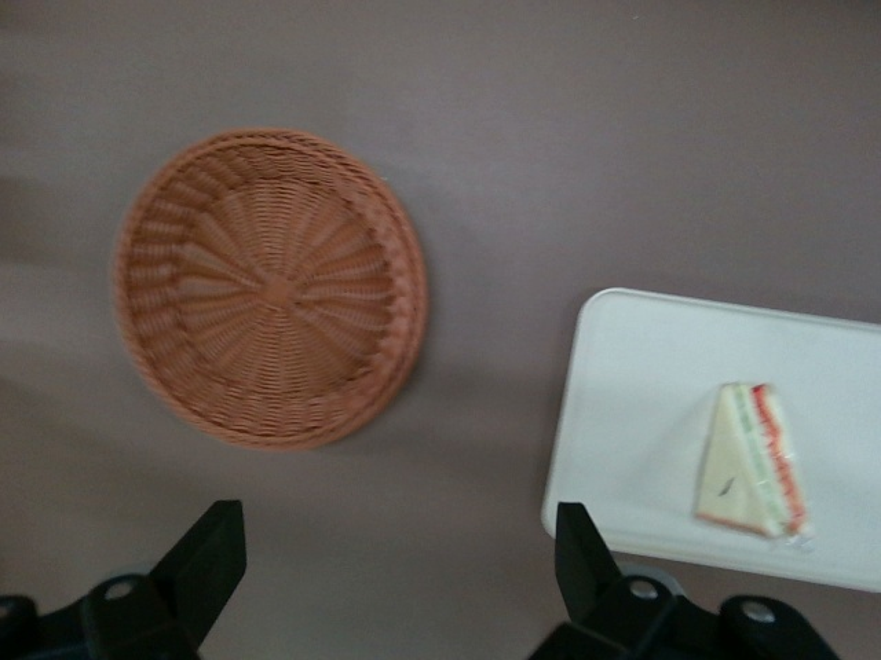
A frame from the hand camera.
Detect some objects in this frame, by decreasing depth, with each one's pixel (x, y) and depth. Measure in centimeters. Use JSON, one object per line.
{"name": "white tray", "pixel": [646, 370], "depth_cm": 52.6}
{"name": "brown wicker basket", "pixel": [271, 288], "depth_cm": 52.2}

